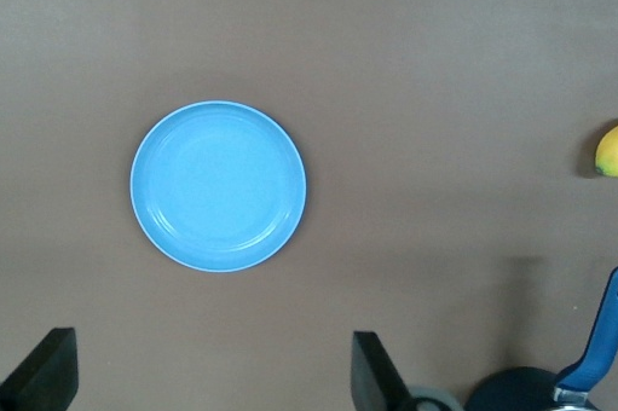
**Robot, is the blue plate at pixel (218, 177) under 80 cm from your finger tips? (yes/no)**
Yes.

